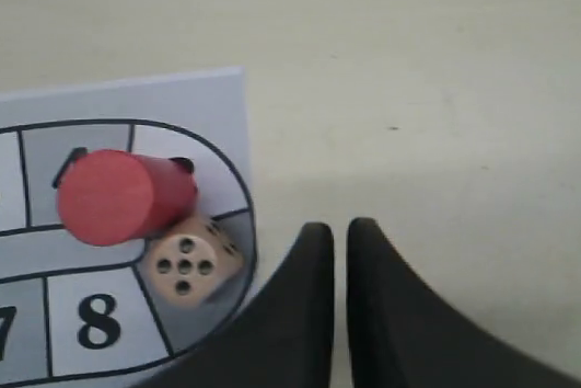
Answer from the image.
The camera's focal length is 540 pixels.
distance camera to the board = 0.240 m.
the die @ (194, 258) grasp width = 0.034 m.
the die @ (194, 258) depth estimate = 0.213 m.
